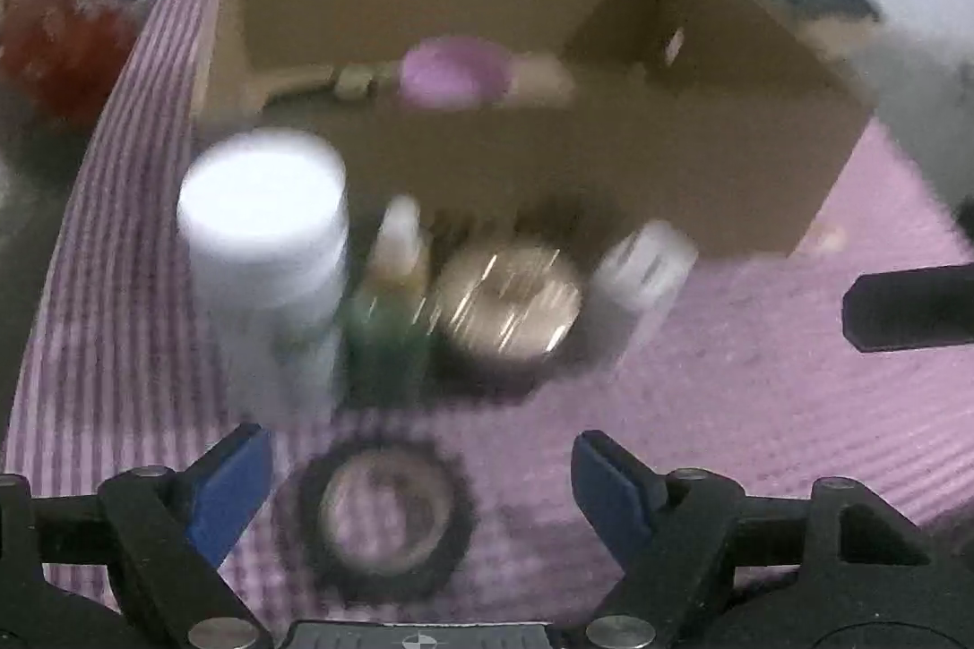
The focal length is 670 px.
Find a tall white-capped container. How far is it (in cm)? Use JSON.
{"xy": [263, 240], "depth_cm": 20.0}
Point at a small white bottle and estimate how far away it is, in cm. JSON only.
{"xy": [634, 276], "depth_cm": 27.9}
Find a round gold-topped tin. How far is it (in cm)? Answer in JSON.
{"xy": [504, 303], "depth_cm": 27.1}
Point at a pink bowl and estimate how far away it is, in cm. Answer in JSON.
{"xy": [451, 74], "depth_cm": 42.2}
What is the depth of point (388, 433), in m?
0.27
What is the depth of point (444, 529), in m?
0.24
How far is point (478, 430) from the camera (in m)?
0.28
